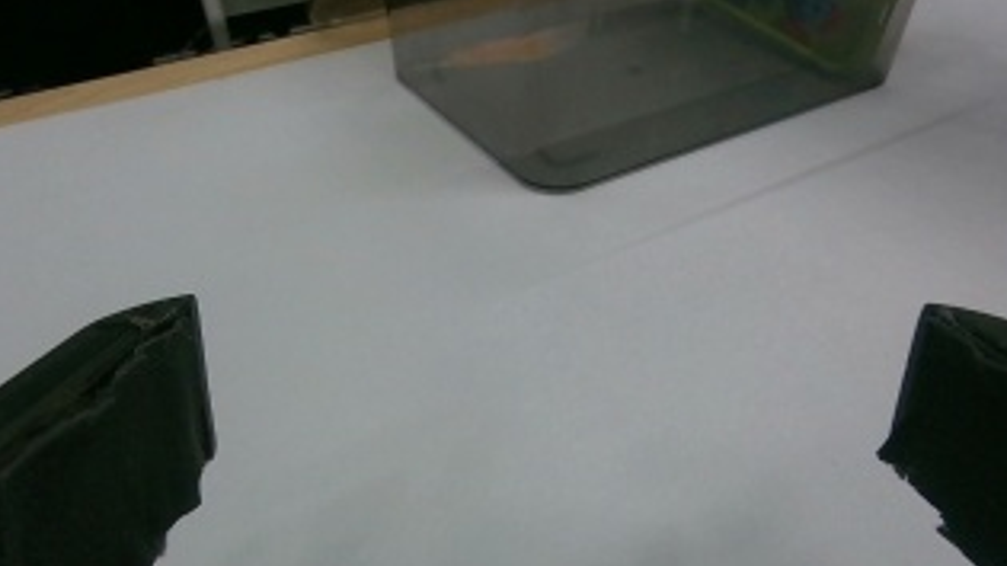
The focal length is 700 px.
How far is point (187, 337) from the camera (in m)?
0.081
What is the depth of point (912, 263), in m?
0.251
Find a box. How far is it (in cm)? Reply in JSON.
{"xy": [612, 36], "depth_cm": 25.8}
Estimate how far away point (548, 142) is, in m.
0.278
